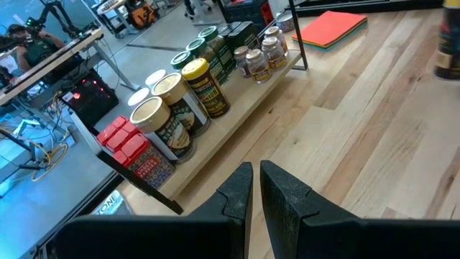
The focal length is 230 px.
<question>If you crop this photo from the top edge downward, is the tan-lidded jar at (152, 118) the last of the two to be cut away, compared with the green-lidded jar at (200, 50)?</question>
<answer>yes</answer>
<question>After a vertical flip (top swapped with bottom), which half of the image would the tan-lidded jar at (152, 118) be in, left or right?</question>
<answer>left</answer>
